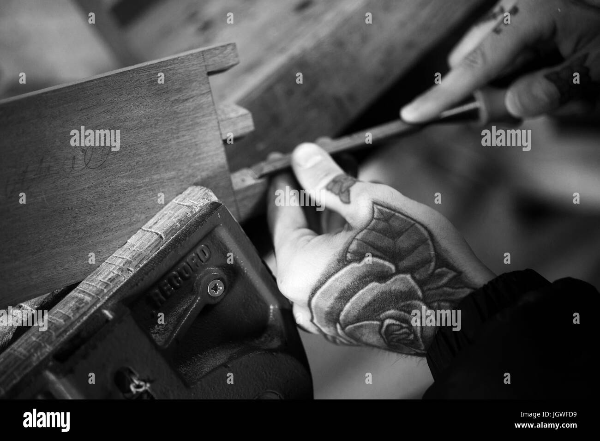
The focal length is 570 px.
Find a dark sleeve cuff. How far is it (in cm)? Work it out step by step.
Position in the image: (479, 315)
Opposite edges: (428, 362), (531, 269)
Size in the image = √((531 − 428)² + (362 − 269)²) = 139 px
Physical size ≈ 8.0 cm
Depth = focal length × physical size / size in the image = 570 × 8.0 / 139 = 32.8 cm
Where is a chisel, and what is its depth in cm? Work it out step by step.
Position in the image: (464, 112)
Opposite edges: (250, 168), (504, 101)
Size in the image = √((504 − 250)² + (168 − 101)²) = 263 px
Physical size ≈ 21.2 cm
Depth = focal length × physical size / size in the image = 570 × 21.2 / 263 = 45.9 cm
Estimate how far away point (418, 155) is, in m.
0.578
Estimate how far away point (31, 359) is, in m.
0.266
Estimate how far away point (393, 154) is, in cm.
57.7
